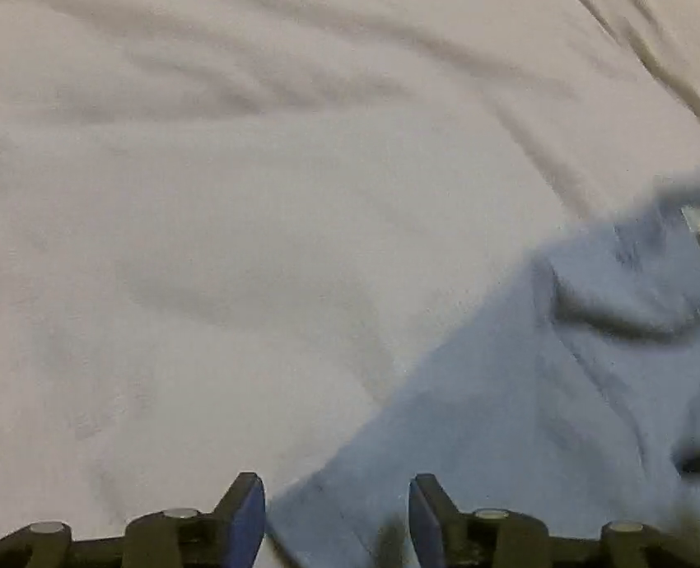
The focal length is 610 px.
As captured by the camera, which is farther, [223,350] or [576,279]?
[576,279]

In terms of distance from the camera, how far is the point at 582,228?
313 mm

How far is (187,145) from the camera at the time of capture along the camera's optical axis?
250 mm

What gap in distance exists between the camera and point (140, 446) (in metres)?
0.169

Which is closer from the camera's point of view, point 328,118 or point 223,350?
point 223,350

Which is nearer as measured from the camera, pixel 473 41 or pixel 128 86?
pixel 128 86

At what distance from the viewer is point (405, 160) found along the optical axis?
0.294 meters

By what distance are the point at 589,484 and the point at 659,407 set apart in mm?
69

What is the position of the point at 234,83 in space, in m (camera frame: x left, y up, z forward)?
(0.055, 0.097, 0.280)

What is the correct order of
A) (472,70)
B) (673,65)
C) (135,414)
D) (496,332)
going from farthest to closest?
1. (673,65)
2. (472,70)
3. (496,332)
4. (135,414)

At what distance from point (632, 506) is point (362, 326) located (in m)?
0.131

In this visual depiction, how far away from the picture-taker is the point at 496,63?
1.279ft

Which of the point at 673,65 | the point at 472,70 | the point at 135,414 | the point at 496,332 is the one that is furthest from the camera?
the point at 673,65

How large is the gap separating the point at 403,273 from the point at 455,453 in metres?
0.078

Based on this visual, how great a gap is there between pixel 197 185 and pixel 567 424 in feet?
0.577

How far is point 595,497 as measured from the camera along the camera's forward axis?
8.39 inches

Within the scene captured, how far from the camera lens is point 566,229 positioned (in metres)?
0.306

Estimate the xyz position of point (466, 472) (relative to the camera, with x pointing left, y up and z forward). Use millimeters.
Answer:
(-40, -63, 200)

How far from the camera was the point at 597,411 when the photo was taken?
24.1cm

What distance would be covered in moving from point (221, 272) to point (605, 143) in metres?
0.289

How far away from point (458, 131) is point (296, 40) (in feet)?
0.328

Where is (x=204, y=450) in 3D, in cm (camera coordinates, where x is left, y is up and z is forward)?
(4.4, -4.9, 17.5)

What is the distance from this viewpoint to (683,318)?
0.992ft
